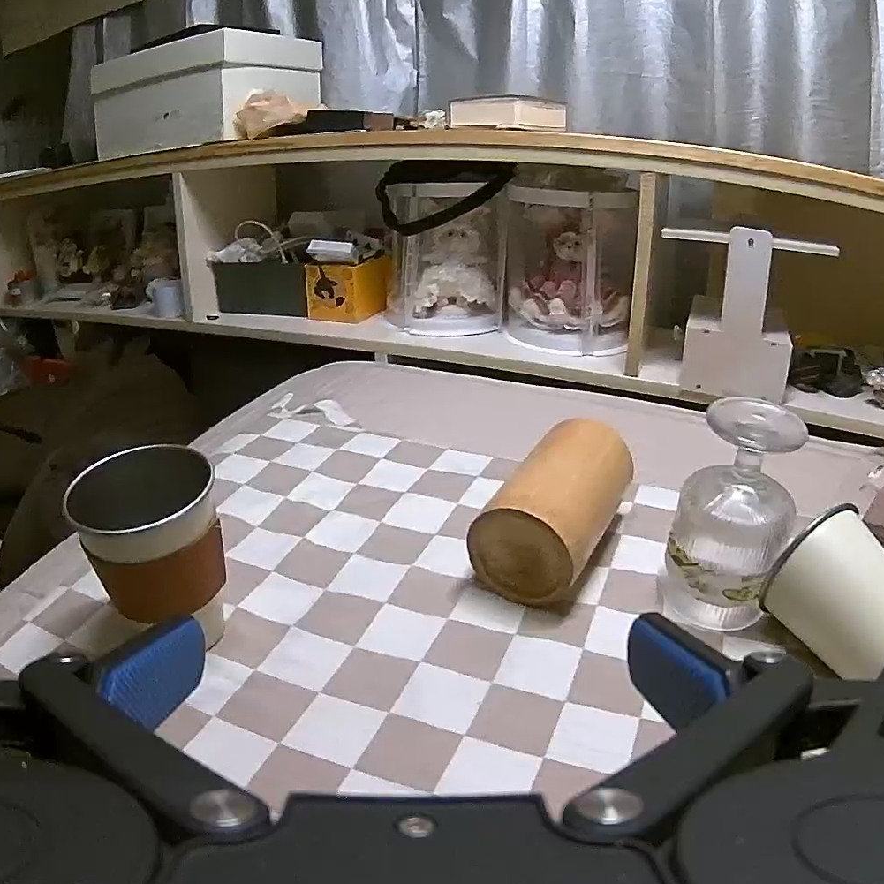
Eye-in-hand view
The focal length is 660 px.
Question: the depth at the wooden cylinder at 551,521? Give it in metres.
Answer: 0.348

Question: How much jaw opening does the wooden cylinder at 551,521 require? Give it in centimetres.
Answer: 6.6

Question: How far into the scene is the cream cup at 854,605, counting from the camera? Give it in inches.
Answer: 11.1

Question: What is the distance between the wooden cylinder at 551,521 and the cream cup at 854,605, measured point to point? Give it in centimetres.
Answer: 17.4

